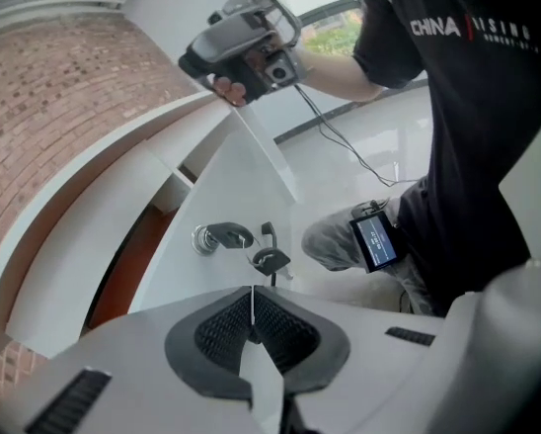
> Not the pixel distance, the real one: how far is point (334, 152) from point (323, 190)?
about 0.426 m
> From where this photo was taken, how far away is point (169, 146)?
about 0.240 m
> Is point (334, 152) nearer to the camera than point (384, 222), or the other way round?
point (384, 222)
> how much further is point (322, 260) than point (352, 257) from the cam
about 0.077 m
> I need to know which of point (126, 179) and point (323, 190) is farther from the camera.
point (323, 190)
